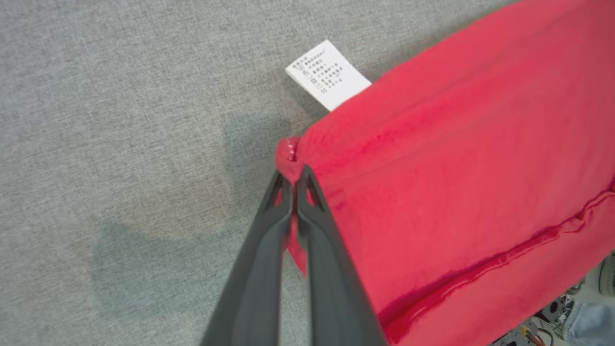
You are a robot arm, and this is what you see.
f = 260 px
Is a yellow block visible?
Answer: No
